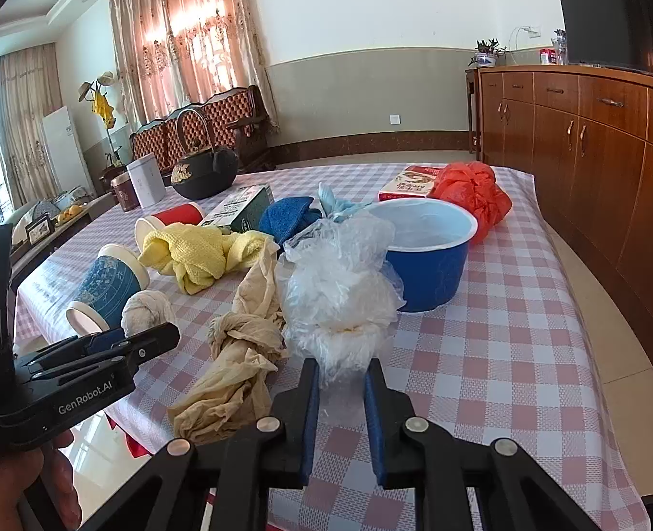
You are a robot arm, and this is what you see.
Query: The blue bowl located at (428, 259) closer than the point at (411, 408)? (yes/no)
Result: No.
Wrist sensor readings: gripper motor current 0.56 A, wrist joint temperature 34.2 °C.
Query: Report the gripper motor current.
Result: The gripper motor current is 0.56 A.
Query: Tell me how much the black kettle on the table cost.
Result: I can't tell the kettle's price from a photo.
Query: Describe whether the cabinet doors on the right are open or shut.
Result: They are shut.
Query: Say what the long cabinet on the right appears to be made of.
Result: Brown wood
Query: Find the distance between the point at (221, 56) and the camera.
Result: 2139 mm.
